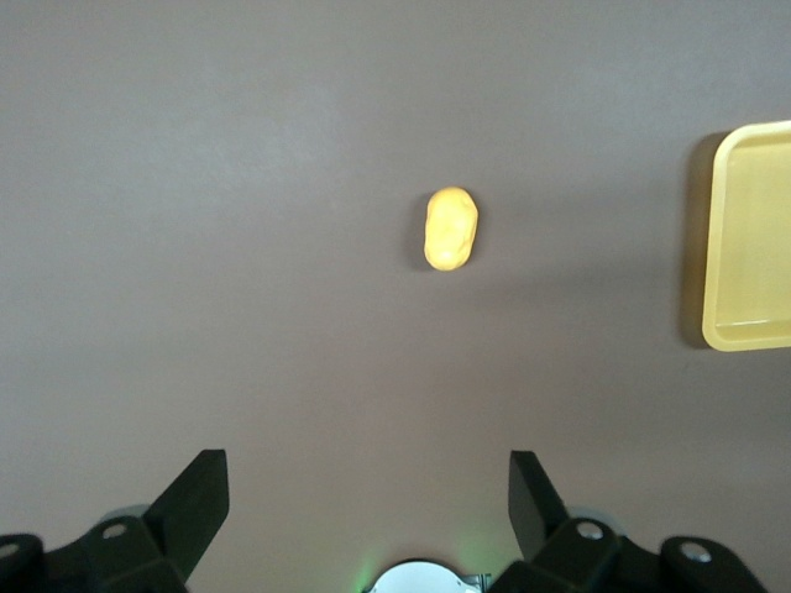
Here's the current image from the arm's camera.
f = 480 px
1. For a two-finger grasp, how wide is the potato?
(1) 12.6 centimeters (2) 3.8 centimeters (3) 8.5 centimeters (4) 5.7 centimeters
(4)
2. Figure out the length of the potato.
(1) 19.2 centimeters (2) 9.2 centimeters (3) 40.1 centimeters (4) 83.5 centimeters
(2)
3. How far from the tray seen at (x=748, y=236) is the potato seen at (x=450, y=227)?
(1) 72.6 centimeters (2) 17.5 centimeters (3) 35.7 centimeters (4) 147.6 centimeters
(3)
4. Find the distance between the tray and the camera.
(1) 55.7 centimeters (2) 12.7 centimeters (3) 116.6 centimeters (4) 26.6 centimeters
(1)
